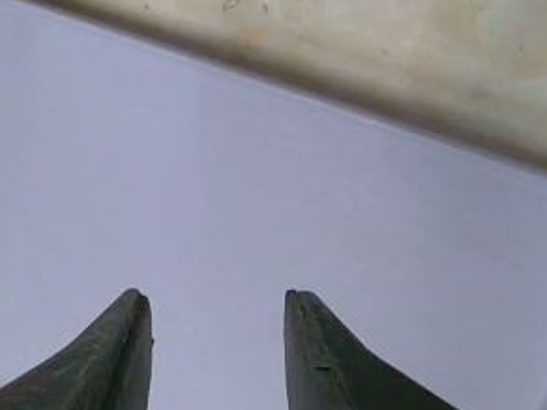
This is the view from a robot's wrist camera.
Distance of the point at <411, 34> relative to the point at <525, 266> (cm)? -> ~8.6 cm
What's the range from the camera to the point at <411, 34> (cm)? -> ~23.9 cm
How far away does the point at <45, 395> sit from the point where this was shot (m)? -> ~0.087 m
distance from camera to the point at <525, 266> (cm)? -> ~24.9 cm
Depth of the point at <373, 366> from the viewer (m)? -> ~0.101 m
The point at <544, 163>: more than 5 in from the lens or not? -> yes
